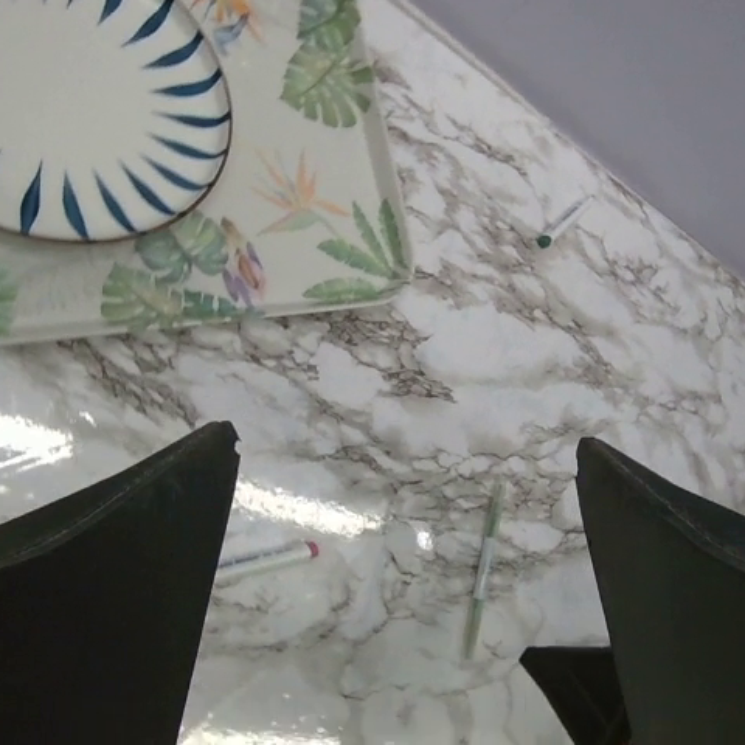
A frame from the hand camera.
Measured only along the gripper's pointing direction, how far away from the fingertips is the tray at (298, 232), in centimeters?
The tray at (298, 232): 28.4 centimeters.
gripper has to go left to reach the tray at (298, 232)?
yes
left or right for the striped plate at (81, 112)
Should be left.
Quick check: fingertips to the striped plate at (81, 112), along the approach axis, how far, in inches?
About 10.7 inches along the axis.
